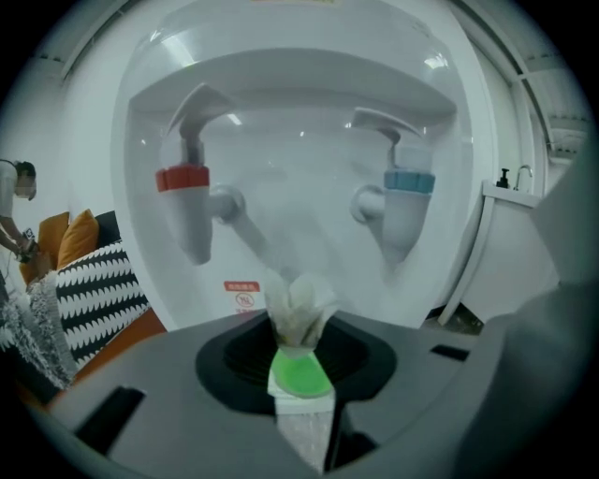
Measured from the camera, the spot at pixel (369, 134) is 7.8cm away.
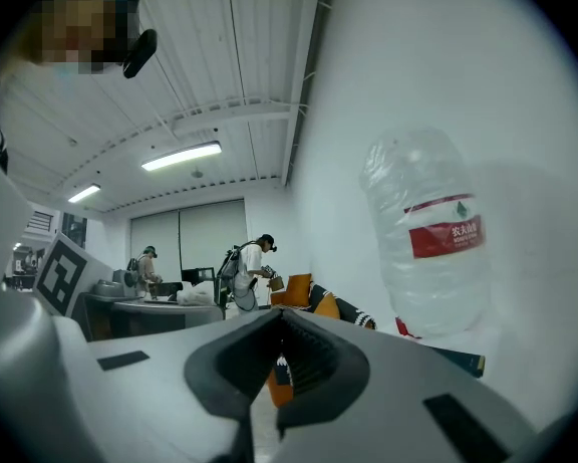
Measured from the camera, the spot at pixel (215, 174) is 290.3cm away.
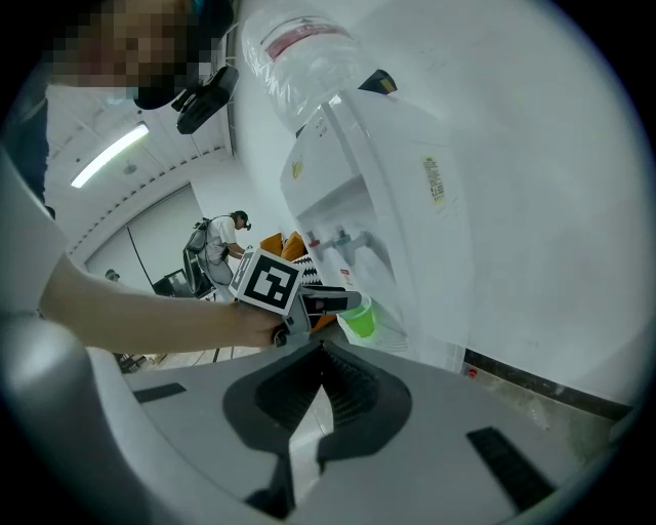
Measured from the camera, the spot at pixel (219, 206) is 249.7cm away.
